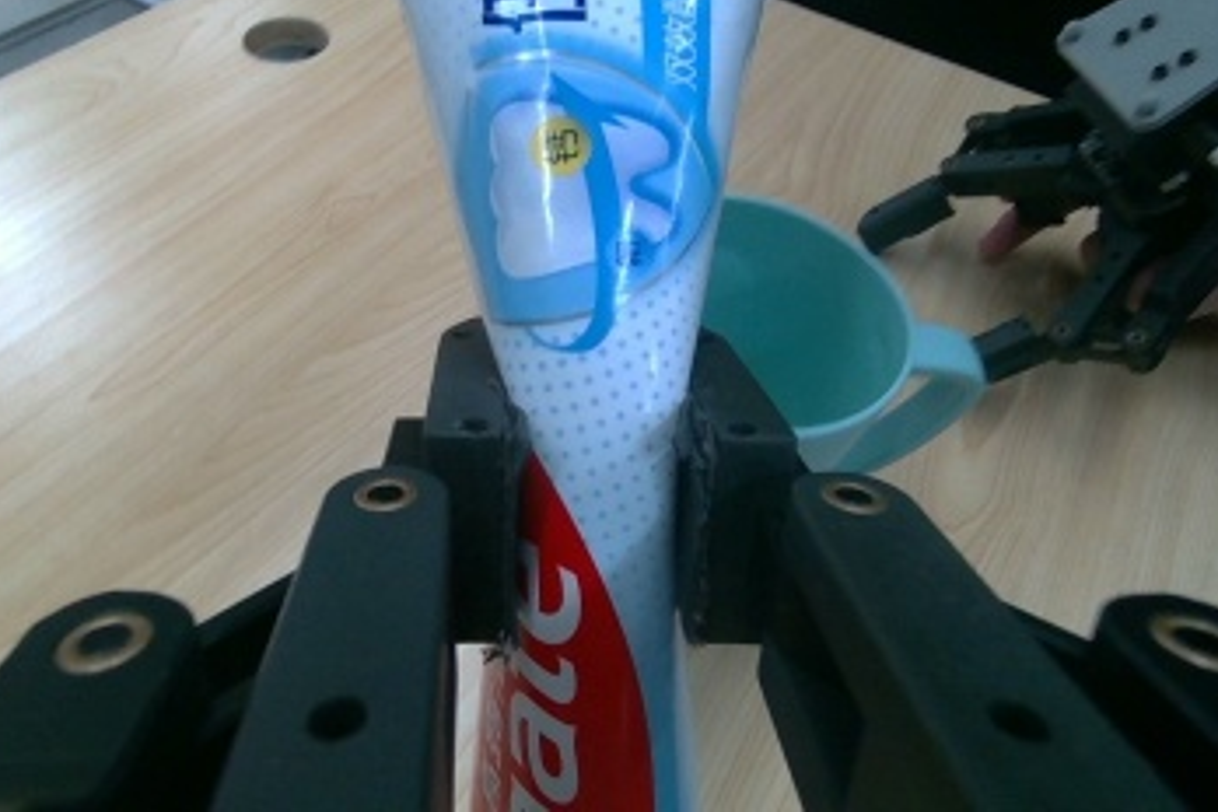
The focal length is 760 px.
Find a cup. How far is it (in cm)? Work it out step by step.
Location: (820, 348)
Opposite edges: (737, 198), (918, 442)
Size in pixels = sqrt((918 - 737)^2 + (442 - 198)^2) = 304 px
Real size: about 9.3 cm
Depth = focal length * real size / size in pixels = 760 * 9.3 / 304 = 23.3 cm
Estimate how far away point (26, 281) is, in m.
0.317
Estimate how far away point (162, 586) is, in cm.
24.6
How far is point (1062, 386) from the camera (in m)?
0.326
